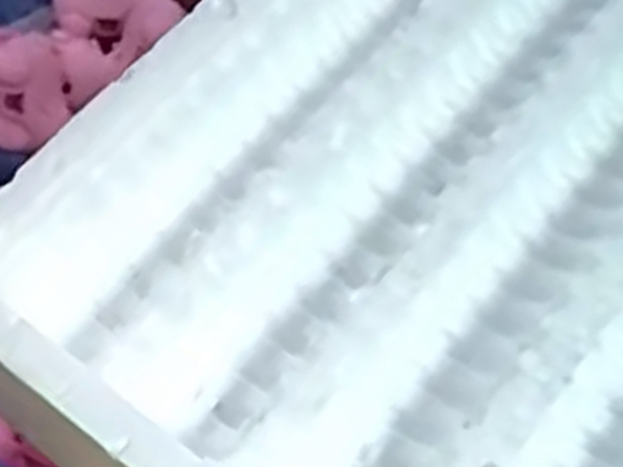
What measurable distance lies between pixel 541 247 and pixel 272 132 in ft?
0.227

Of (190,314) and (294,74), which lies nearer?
(190,314)

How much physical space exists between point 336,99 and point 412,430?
0.074 metres

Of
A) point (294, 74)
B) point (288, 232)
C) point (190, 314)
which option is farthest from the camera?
point (294, 74)

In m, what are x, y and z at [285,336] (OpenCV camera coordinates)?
(-0.006, 0.023, 0.248)

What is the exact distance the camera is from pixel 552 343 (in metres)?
0.229

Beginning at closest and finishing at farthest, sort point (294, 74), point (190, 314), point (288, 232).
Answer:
1. point (190, 314)
2. point (288, 232)
3. point (294, 74)

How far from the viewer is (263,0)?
0.269 meters

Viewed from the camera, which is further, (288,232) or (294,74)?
(294,74)

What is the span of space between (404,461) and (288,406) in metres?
0.035

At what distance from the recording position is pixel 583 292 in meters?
0.236

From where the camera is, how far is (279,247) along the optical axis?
0.249 meters

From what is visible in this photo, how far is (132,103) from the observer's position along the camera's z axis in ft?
0.795

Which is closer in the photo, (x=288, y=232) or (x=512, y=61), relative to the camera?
(x=288, y=232)

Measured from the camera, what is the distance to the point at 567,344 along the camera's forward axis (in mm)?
227

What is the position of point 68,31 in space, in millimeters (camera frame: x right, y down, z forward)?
(-265, -220, 1203)

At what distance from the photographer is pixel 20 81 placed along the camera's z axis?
1085mm

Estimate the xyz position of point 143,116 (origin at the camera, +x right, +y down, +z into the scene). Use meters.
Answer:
(-0.037, -0.026, 0.246)

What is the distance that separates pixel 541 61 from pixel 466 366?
9.1cm

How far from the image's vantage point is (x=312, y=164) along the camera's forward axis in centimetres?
25.1

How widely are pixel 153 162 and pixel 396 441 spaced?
0.082 m

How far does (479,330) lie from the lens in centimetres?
25.5

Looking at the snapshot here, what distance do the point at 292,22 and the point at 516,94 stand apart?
0.059m
